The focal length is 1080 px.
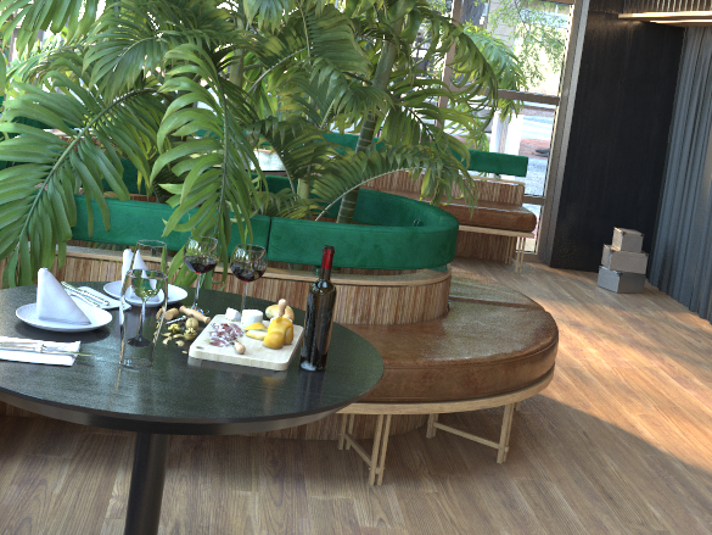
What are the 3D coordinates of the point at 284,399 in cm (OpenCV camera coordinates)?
(-16, 28, 244)

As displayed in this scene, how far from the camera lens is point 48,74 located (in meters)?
4.09

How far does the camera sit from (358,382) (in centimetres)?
263

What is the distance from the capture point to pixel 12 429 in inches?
159

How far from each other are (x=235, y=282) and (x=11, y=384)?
1.88 m

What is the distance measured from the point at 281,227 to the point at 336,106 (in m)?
0.50

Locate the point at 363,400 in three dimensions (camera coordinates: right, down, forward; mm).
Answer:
(28, 449, 3829)

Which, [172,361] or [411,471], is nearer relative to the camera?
[172,361]

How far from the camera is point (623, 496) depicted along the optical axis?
165 inches

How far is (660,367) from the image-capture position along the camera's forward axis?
6091 mm

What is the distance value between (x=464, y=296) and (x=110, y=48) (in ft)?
6.48

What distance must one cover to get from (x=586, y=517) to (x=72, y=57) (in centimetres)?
257

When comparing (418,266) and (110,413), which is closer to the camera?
(110,413)

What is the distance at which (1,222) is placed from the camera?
12.5ft

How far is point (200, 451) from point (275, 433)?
1.12ft

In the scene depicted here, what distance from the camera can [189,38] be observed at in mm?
4044

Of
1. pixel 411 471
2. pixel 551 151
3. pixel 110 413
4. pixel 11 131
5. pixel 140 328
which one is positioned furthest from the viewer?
pixel 551 151

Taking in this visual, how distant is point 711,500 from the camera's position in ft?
14.0

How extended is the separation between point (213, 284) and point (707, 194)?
462 centimetres

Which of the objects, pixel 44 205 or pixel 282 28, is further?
pixel 282 28

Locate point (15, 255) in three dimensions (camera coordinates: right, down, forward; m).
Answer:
(-1.20, -0.05, 3.87)

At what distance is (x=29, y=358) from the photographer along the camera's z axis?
245 centimetres

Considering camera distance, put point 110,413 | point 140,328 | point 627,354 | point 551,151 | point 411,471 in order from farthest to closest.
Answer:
point 551,151 → point 627,354 → point 411,471 → point 140,328 → point 110,413
